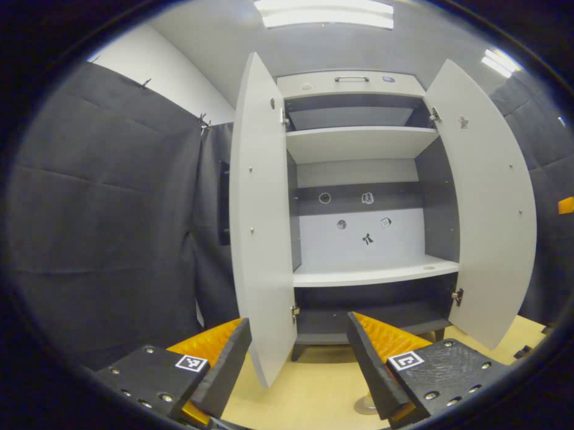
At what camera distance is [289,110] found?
0.624 metres

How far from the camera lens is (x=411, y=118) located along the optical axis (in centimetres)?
58.5

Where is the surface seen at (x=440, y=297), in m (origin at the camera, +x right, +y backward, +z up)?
(0.523, -0.463, -0.318)

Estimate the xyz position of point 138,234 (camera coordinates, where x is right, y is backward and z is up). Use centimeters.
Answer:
(-70.6, -73.3, -9.9)

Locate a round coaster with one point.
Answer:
(365, 405)

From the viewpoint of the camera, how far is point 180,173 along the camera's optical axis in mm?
1057

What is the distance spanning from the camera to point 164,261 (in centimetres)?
85.2

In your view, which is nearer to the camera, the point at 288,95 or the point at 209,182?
the point at 288,95

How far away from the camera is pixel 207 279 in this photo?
1014mm

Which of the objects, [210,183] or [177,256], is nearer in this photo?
[177,256]

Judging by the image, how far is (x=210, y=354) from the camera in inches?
3.25

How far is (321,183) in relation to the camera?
78.9 cm

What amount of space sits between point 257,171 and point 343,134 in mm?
368

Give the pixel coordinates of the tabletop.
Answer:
[310,394]

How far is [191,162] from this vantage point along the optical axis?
115.2 centimetres

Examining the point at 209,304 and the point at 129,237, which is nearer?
the point at 129,237

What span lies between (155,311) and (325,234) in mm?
928

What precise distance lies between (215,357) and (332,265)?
66.2 centimetres

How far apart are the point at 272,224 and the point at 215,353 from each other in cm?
30.5
